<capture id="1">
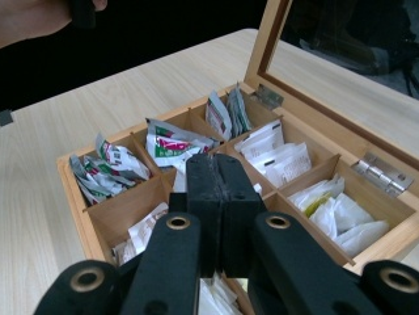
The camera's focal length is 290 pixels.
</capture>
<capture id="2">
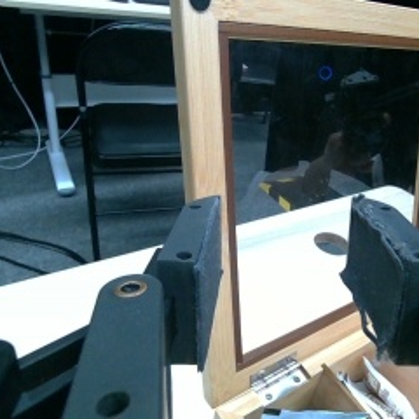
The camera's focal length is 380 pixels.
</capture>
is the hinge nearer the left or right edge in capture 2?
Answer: right
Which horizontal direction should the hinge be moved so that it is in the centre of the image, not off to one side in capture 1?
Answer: left
